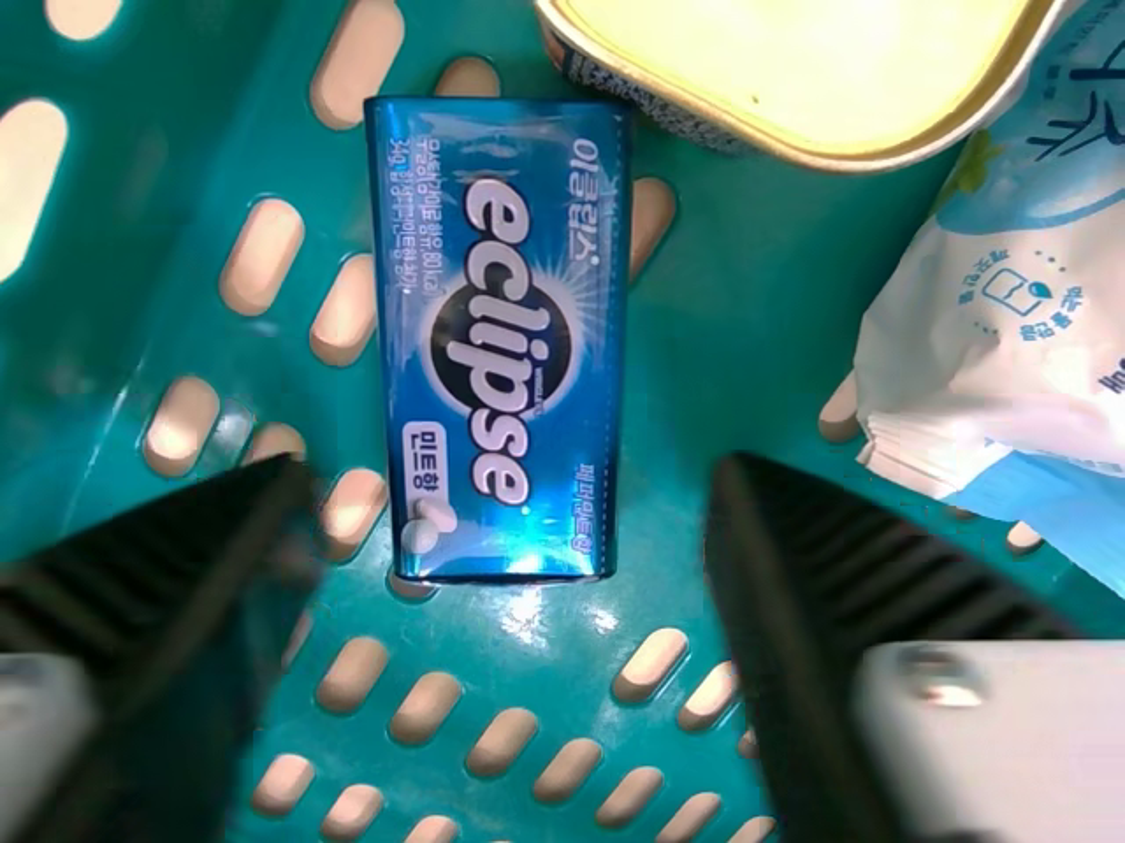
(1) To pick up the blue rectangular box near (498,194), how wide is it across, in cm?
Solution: 3.8 centimetres
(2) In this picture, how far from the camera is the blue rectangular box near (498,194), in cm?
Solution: 10.1 centimetres
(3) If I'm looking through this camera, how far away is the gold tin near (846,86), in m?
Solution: 0.070 metres
